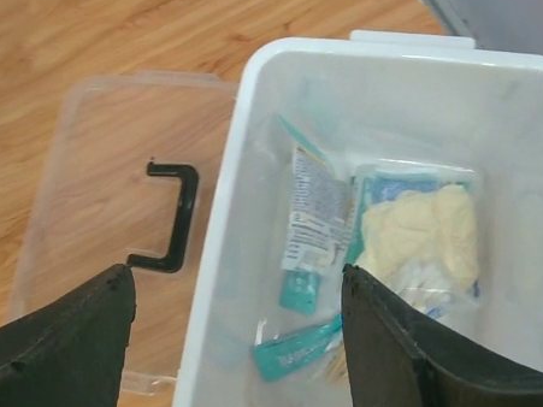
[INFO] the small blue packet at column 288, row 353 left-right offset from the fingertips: right 2.9 centimetres
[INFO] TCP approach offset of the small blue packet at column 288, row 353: 6.6 centimetres
